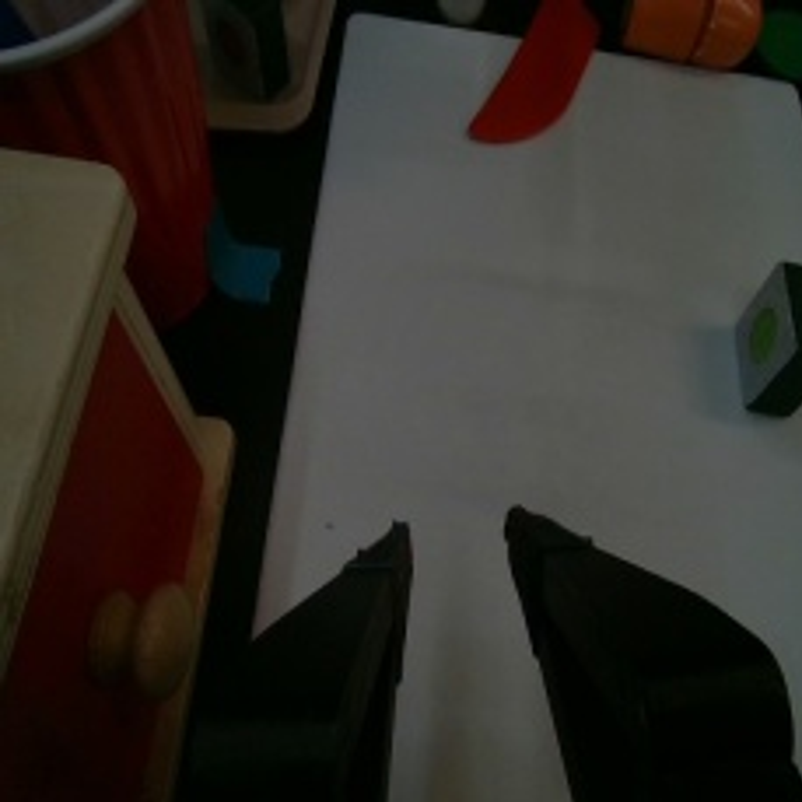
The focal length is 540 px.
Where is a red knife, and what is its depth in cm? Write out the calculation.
Position in the image: (537, 71)
Edge pixels: (512, 61), (572, 96)
Apparent size = √((572 - 512)² + (96 - 61)²) = 69 px
Actual size ≈ 3.7 cm
Distance = focal length × actual size / apparent size = 540 × 3.7 / 69 = 29.0 cm
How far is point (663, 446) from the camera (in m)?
0.227
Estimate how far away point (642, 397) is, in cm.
23.4
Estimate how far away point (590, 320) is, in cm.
24.5
